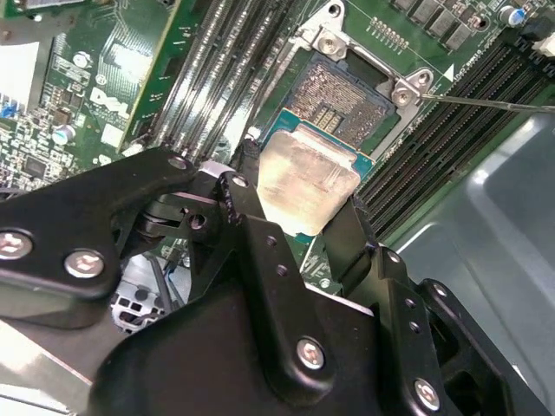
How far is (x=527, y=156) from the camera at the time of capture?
0.18m

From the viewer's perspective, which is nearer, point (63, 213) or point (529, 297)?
point (63, 213)

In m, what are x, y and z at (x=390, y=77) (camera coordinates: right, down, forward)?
(0.056, -0.063, 0.167)

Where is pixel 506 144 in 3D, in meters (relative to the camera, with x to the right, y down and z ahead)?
(0.128, -0.035, 0.189)

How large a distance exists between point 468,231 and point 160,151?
0.17 m

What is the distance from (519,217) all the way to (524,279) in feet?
0.11

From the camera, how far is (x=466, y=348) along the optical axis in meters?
0.09

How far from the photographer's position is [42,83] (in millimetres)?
174

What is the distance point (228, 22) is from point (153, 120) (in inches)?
2.39

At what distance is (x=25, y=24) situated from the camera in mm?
111

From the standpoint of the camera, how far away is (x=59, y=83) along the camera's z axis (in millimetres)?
176

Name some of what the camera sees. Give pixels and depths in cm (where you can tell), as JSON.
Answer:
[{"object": "thin metal lever rod", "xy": [486, 103]}, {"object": "cpu", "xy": [308, 178], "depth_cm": 14.1}]

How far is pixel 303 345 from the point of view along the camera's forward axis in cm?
6.3

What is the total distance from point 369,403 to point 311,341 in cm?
1.8

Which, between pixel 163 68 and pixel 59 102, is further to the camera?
pixel 59 102

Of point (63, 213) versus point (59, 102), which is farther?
point (59, 102)

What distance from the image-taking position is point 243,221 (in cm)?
9.0

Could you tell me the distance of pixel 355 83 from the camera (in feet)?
0.56
